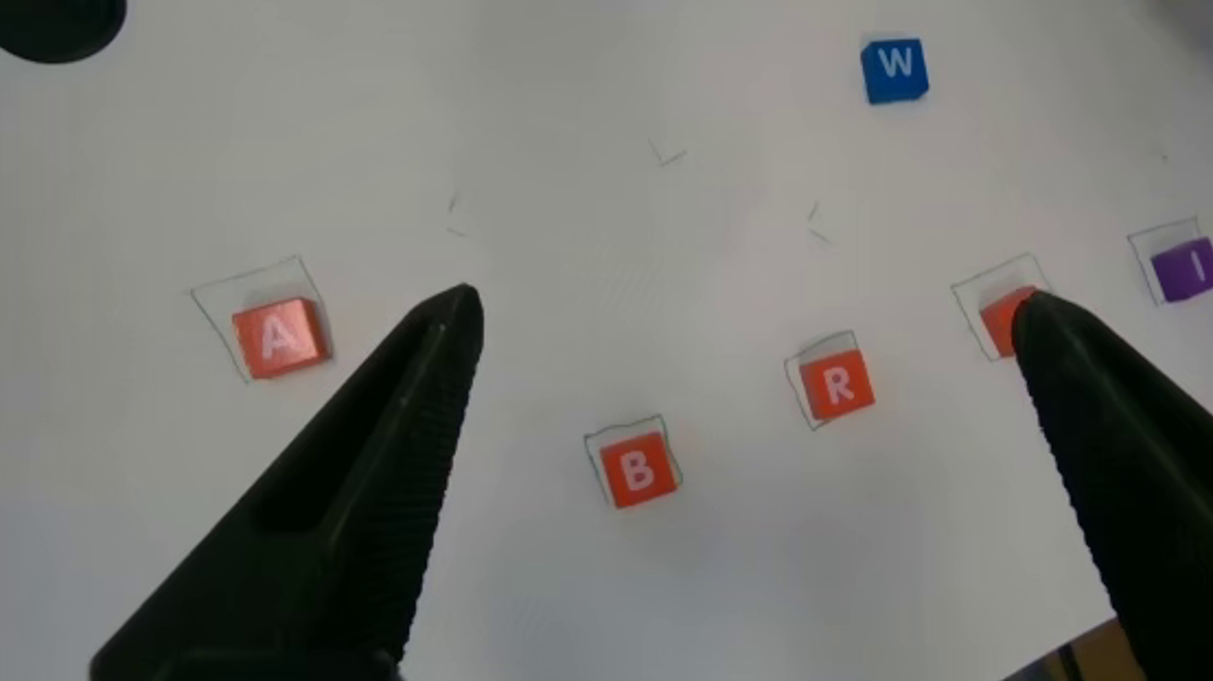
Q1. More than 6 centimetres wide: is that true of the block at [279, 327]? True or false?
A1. False.

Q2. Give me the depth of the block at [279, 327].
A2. Around 0.308 metres.

